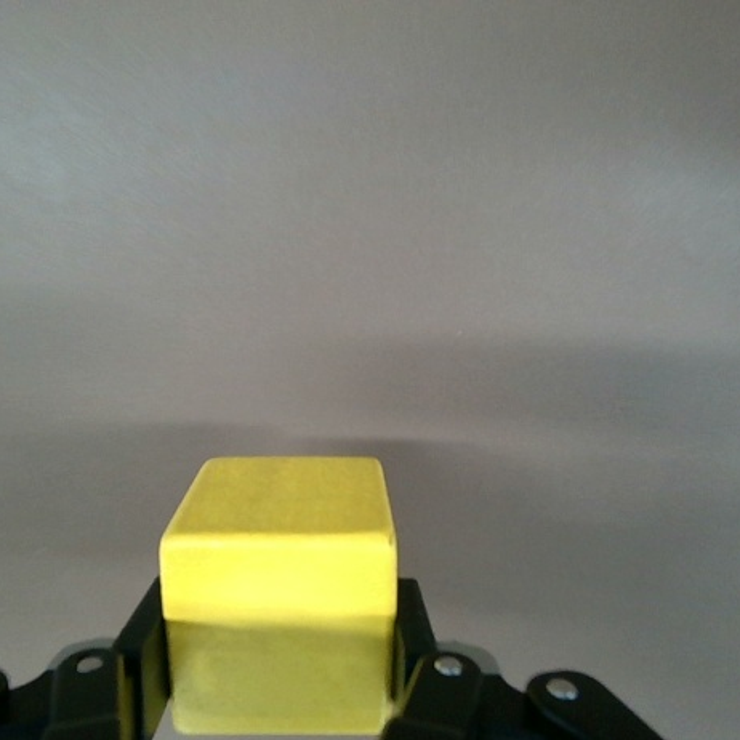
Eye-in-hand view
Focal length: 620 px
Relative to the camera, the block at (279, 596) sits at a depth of thirteen centimetres.
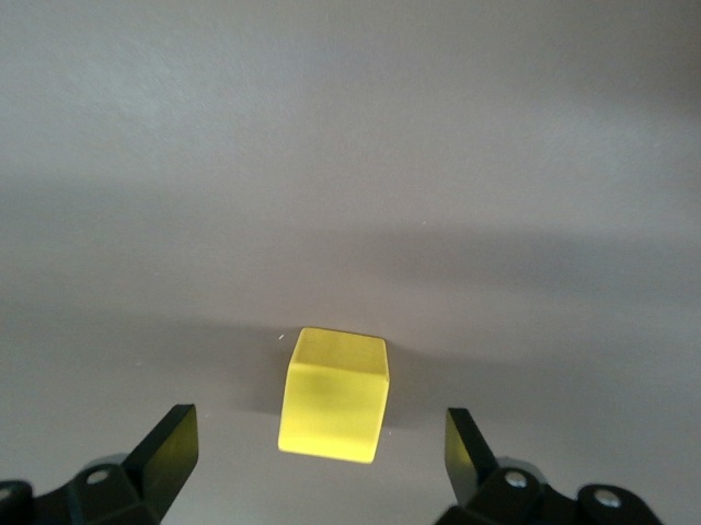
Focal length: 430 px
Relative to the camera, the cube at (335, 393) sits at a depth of twenty-one centimetres.
